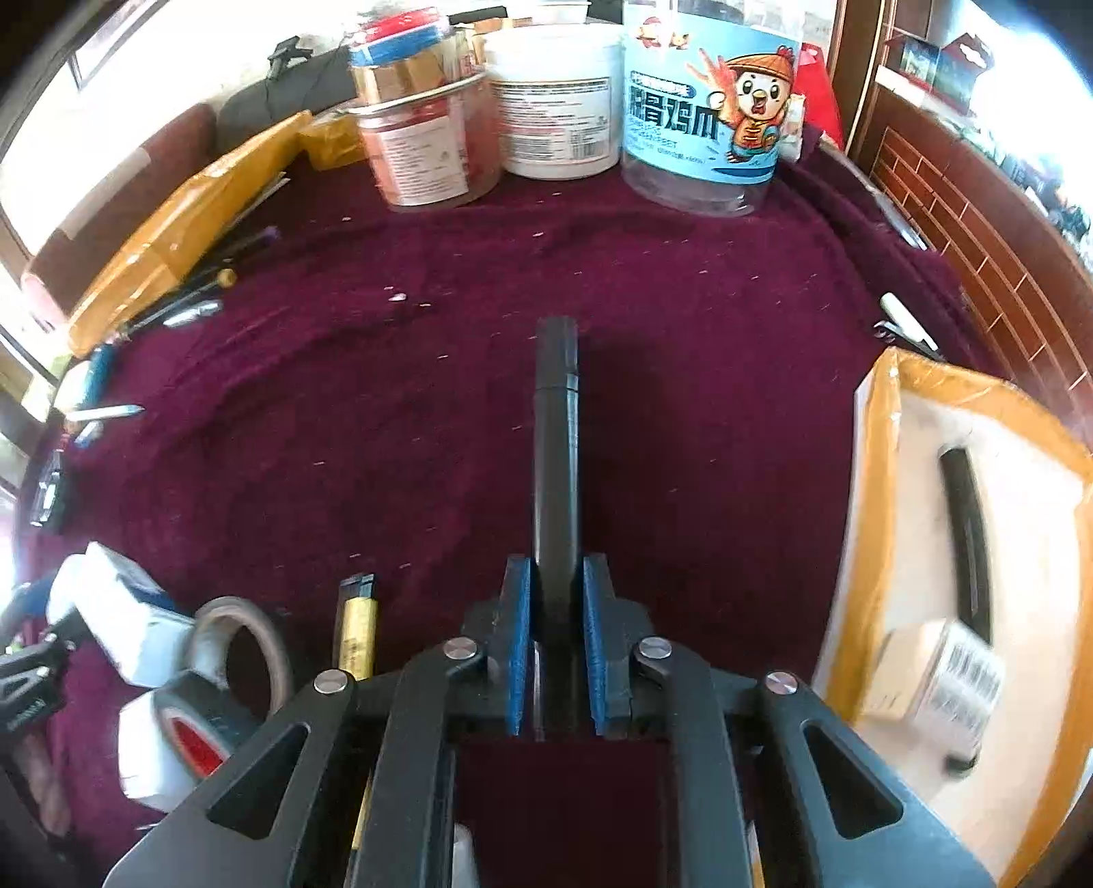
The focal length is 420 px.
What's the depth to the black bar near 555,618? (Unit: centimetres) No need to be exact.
11 centimetres.
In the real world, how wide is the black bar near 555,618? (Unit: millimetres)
Roughly 13 millimetres.
